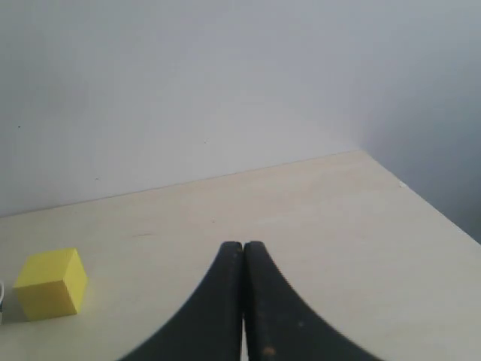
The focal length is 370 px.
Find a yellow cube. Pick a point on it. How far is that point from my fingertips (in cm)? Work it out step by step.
Where the fingertips would meet: pixel (244, 269), depth ≈ 12.0 cm
Yellow cube: pixel (51, 283), depth ≈ 44.2 cm
Ahead = object depth - fingertip depth = 44.2 - 12.0 = 32.2 cm
Right of the fingertips ≈ -22.4 cm
Down from the fingertips ≈ 10.5 cm
Straight-line distance = sqrt(ahead^2 + right^2 + down^2) = sqrt(32.2^2 + (-22.4)^2 + 10.5^2) = 40.6 cm
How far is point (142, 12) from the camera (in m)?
0.569
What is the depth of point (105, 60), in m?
0.592
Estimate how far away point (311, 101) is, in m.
0.707
